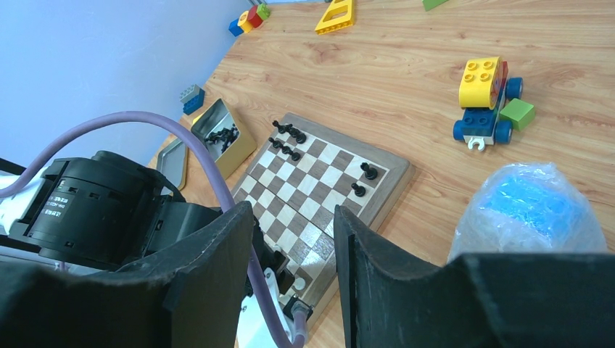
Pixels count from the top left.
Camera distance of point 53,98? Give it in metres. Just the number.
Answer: 0.773
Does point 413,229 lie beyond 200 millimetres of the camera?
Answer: yes
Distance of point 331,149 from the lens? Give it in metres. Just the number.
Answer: 0.503
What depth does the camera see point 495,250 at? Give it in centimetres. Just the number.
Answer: 15.6
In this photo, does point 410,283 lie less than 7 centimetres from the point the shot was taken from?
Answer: yes
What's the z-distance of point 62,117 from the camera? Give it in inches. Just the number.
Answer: 31.4
